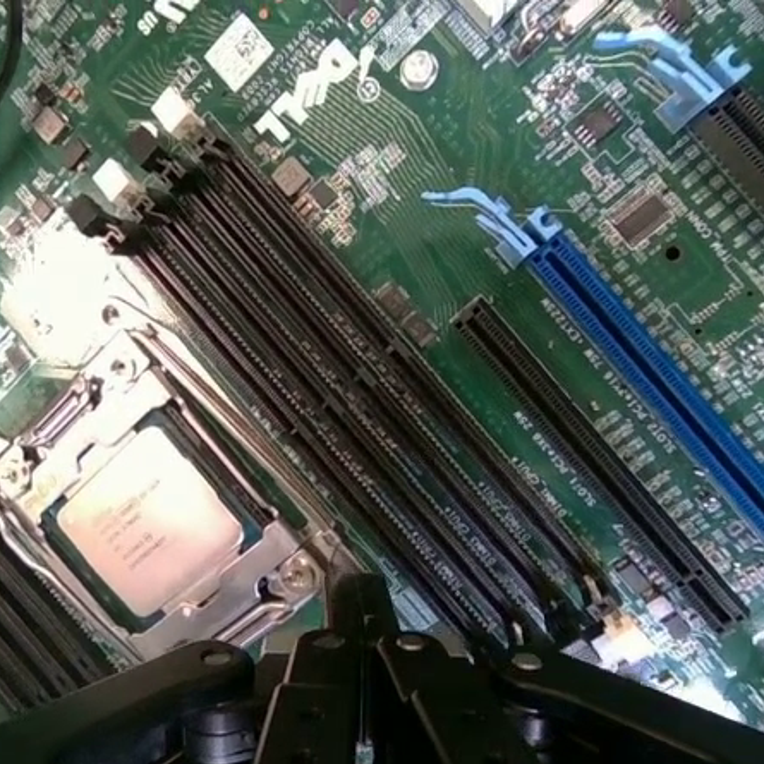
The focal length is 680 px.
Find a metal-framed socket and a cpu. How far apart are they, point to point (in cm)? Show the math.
Metal-framed socket: pixel (265, 593), depth ≈ 17.3 cm
Cpu: pixel (151, 524), depth ≈ 17.5 cm
Gap in the image plane ≈ 3.4 cm
Depth gap = 17.5 - 17.3 = 0.2 cm
Total distance = √(gap in the image plane² + depth gap²) = √(3.4² + 0.2²) = 3.4 cm
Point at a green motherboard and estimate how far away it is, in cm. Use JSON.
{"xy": [435, 170], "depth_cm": 14.9}
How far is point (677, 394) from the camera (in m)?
0.136
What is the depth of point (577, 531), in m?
0.157
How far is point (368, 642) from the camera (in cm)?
11.8
